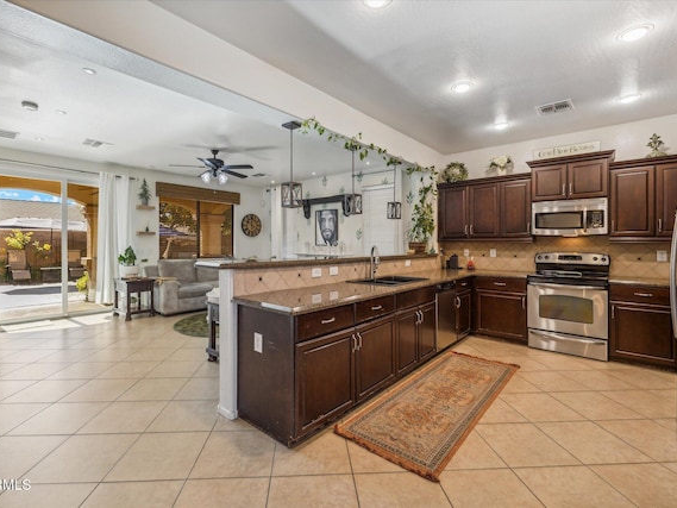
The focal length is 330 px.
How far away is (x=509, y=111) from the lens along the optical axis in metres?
3.81

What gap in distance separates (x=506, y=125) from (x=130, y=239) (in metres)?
6.60

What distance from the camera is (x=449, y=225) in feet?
17.0

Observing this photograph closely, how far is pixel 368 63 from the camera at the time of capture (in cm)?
275

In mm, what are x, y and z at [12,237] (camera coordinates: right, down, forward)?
(-5299, -269, 5218)

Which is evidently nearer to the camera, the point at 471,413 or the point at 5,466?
the point at 5,466

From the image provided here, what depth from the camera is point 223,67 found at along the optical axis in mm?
2412

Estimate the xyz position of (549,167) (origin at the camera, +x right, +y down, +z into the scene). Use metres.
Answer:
(2.65, -1.09, 4.32)

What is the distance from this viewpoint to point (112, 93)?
328cm

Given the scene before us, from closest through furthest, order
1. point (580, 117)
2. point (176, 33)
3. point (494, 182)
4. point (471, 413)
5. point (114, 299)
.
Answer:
1. point (176, 33)
2. point (471, 413)
3. point (580, 117)
4. point (494, 182)
5. point (114, 299)

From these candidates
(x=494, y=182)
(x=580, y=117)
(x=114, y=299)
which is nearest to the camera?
(x=580, y=117)

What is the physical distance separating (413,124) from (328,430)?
350cm

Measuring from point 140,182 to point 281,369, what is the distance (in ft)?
19.9

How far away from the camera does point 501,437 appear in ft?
7.57

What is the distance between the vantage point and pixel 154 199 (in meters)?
6.73

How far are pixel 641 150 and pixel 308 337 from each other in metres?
4.65

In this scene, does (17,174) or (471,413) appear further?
(17,174)

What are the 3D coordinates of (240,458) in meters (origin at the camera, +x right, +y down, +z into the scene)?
(-0.60, 1.26, 2.03)

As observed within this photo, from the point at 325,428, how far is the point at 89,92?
3.84 meters

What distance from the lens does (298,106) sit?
9.78ft

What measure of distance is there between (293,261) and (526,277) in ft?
9.95

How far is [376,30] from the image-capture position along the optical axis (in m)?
2.33

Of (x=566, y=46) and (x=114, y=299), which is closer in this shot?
(x=566, y=46)
